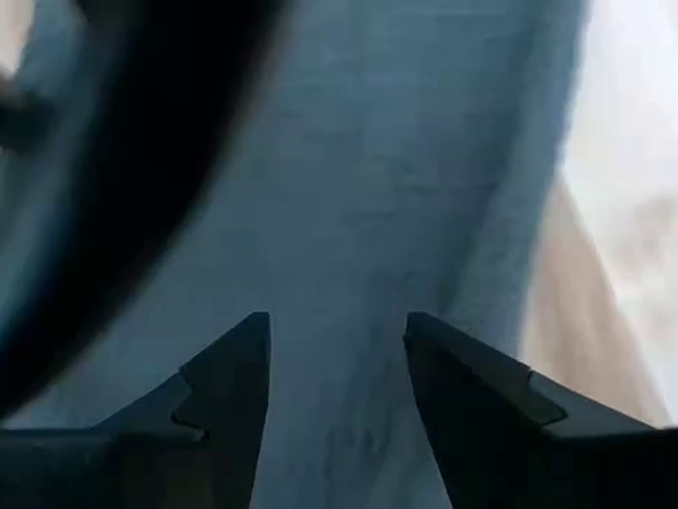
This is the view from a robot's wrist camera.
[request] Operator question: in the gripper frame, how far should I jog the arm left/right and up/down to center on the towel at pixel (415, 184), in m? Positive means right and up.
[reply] 0.032, 0.021
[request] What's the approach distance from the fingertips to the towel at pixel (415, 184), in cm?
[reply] 7.0
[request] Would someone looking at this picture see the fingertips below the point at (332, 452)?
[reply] no
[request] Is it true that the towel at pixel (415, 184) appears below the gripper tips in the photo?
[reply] no
